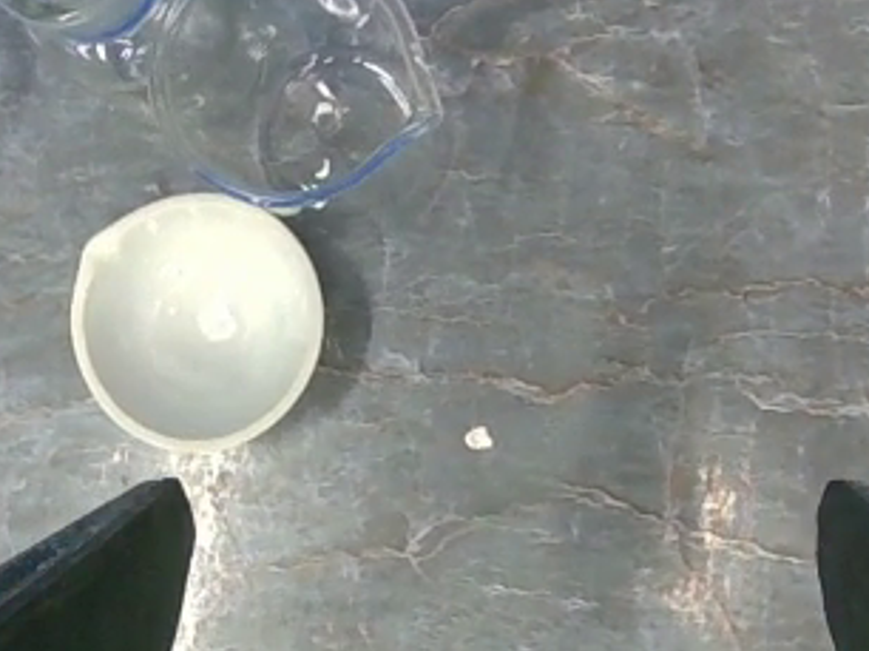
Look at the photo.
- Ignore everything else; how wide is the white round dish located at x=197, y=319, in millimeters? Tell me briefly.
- 66mm, roughly.
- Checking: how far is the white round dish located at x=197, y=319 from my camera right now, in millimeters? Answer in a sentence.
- I'd estimate 288mm.
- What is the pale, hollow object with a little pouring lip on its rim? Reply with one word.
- Bowl
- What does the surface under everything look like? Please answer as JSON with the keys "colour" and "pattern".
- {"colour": "grey", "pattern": "marble-like with brownish and white veins"}
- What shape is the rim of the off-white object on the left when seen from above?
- It is round, with a small pointed spout at the upper left.
